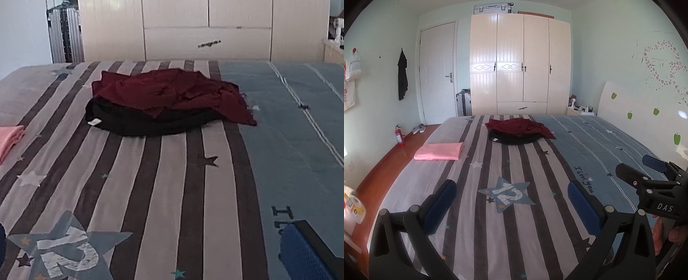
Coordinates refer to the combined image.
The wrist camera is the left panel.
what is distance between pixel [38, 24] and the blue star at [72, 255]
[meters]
Just about 2.361 meters.

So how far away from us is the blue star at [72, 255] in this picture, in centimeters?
Its depth is about 50.0 centimeters.

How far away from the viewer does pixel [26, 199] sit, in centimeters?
Maybe 61.7 centimeters.

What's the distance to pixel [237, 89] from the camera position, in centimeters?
Close to 105.6 centimeters.

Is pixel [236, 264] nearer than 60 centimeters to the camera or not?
Yes.

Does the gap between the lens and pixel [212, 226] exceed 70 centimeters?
No.

